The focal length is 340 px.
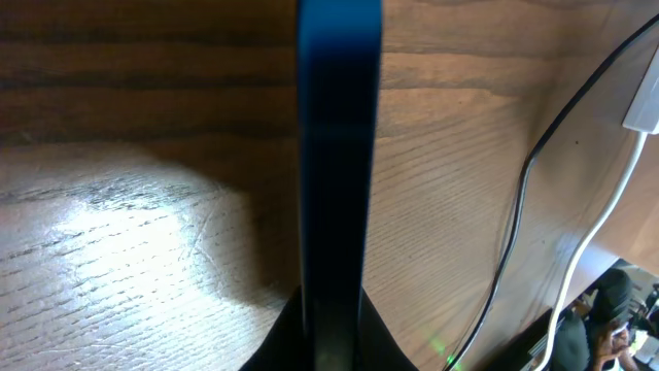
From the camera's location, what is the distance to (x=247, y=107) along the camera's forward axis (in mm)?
104

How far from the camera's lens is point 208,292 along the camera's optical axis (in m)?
0.13

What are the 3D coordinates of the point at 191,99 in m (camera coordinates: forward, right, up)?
(0.094, -0.040, 0.024)

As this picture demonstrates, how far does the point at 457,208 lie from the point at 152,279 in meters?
0.17

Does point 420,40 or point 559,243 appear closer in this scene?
point 420,40

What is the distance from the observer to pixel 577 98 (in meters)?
0.23

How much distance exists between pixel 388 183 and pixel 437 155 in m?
0.03

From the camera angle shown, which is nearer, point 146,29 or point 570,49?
point 146,29

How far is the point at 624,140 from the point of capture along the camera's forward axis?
13.73 inches

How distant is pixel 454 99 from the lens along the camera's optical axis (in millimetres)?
161

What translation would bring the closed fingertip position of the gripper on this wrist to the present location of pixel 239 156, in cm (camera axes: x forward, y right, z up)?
(1.4, -2.9, 4.3)

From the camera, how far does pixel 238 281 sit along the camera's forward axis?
13.4 centimetres

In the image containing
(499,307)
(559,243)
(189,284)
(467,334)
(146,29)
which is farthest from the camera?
(559,243)

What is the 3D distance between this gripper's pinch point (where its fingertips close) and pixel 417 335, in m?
0.20

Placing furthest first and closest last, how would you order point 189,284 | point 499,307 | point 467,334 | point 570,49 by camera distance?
point 499,307
point 467,334
point 570,49
point 189,284

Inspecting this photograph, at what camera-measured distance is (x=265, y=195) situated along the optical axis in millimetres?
122

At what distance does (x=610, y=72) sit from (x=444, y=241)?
0.617ft

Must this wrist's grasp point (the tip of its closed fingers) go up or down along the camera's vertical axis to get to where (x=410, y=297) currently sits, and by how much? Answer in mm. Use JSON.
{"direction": "down", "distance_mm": 42}

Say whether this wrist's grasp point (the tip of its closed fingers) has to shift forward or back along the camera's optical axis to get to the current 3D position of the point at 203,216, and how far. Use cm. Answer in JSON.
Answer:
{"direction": "forward", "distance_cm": 1.7}

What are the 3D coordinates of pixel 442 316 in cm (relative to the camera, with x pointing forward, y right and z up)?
(27.5, 9.1, -10.8)

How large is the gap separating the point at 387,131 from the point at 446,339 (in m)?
0.24

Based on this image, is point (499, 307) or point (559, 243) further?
point (559, 243)

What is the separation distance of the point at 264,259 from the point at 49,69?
0.09 metres

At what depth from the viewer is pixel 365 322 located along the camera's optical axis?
7.0cm

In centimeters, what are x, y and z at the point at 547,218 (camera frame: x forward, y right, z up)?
(31.6, 20.5, -3.2)

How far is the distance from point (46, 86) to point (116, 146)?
0.02 metres

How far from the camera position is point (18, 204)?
8.2 cm
